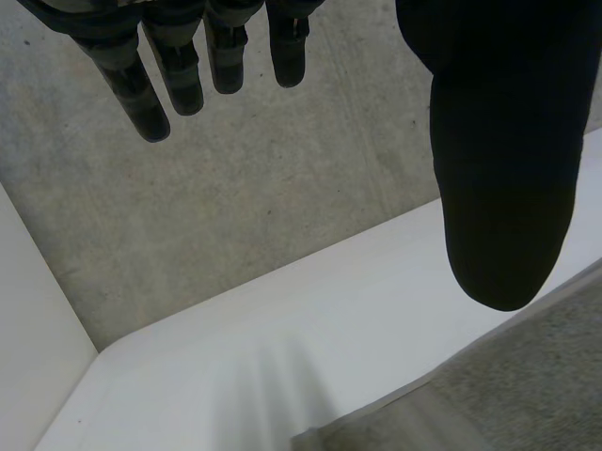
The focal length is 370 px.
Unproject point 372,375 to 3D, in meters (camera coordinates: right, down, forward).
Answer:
(0.059, 0.122, 0.305)

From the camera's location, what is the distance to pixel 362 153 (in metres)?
0.66

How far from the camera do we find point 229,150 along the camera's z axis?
615 mm

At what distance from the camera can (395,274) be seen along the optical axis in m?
0.47

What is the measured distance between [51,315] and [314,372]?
0.42 m

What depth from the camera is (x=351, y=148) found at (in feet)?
2.16

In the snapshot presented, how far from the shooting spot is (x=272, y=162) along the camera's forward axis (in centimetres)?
63.3

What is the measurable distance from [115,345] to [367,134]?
1.831 ft

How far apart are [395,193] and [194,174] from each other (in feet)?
1.19

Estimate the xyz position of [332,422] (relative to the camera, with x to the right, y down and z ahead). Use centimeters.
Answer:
(2.3, 14.4, 27.2)

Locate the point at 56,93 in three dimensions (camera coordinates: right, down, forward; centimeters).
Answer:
(-36.9, -20.4, 55.2)

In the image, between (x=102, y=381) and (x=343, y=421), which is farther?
(x=102, y=381)

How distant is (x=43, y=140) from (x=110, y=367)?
0.36 m

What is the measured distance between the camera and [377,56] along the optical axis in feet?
2.11

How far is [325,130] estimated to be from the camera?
0.64 meters

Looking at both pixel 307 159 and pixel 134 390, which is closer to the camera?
pixel 134 390

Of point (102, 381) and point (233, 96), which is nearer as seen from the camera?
point (102, 381)

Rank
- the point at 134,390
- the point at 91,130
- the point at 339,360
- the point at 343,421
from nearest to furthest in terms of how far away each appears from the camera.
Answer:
the point at 343,421 < the point at 339,360 < the point at 134,390 < the point at 91,130

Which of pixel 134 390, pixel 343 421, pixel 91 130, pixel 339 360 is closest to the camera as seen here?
pixel 343 421

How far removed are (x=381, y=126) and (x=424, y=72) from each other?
126 millimetres

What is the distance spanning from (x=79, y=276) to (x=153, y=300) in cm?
12.2

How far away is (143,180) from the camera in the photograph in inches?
23.45

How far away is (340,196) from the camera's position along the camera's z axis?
2.191 ft
